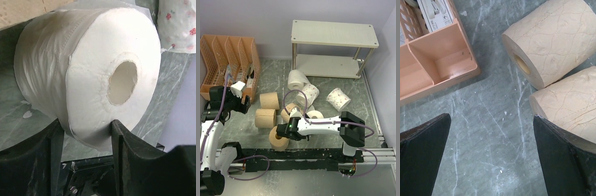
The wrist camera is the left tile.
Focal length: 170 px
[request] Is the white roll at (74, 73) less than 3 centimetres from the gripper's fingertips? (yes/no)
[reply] No.
